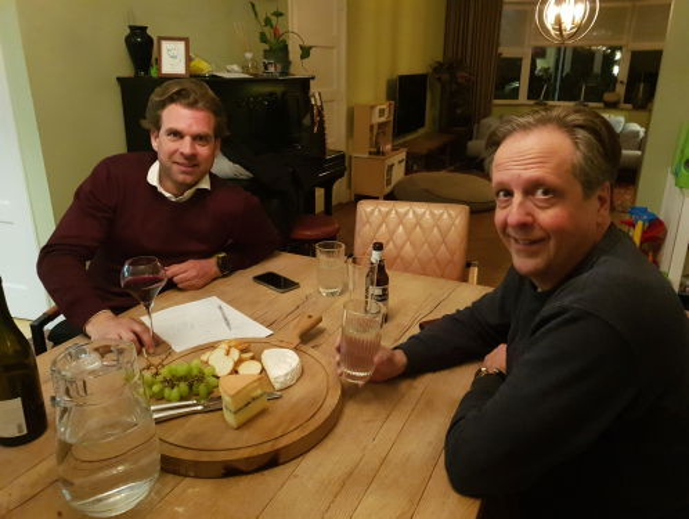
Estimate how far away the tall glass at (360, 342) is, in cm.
105.6
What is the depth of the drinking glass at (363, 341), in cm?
105.6
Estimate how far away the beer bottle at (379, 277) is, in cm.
130.9
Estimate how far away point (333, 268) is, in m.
1.442
